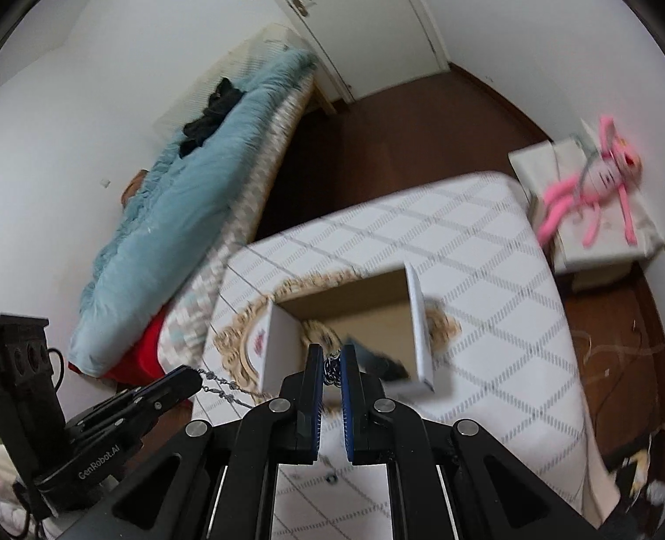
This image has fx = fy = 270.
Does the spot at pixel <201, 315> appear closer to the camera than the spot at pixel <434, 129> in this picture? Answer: Yep.
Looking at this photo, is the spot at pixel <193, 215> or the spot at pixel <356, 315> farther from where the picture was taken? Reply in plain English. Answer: I'd go with the spot at pixel <193, 215>.
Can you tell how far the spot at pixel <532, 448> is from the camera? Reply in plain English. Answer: About 16.3 centimetres from the camera.
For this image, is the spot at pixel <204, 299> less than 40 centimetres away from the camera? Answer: Nope.
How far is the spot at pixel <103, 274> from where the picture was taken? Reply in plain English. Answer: It's roughly 51.6 centimetres from the lens.
